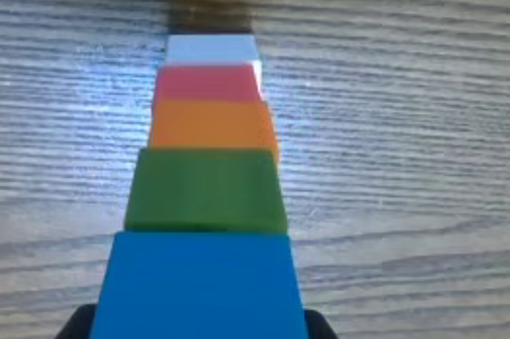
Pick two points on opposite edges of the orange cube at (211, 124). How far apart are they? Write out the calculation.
Actual span: about 2.4 cm
Opposite edges: (154, 118), (273, 132)
Span in pixels = sqrt((273 - 154)^2 + (132 - 118)^2) = 120 px
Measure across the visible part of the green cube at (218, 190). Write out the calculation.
Actual span: about 2.5 cm
Opposite edges: (133, 188), (280, 192)
Span in pixels = sqrt((280 - 133)^2 + (192 - 188)^2) = 147 px
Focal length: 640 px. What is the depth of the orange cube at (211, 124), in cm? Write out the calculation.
Distance from the camera = focal length * actual span / span in pixels = 640 * 2.4 / 120 = 12.8 cm
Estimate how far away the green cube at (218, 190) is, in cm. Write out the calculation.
Distance from the camera = focal length * actual span / span in pixels = 640 * 2.5 / 147 = 10.9 cm
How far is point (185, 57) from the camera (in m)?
0.171
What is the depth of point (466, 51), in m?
0.195
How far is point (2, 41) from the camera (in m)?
0.193
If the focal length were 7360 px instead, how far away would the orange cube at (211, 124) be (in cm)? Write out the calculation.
Distance from the camera = focal length * actual span / span in pixels = 7360 * 2.4 / 120 = 147.2 cm
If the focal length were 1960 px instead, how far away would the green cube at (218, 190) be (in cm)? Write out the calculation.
Distance from the camera = focal length * actual span / span in pixels = 1960 * 2.5 / 147 = 33.3 cm
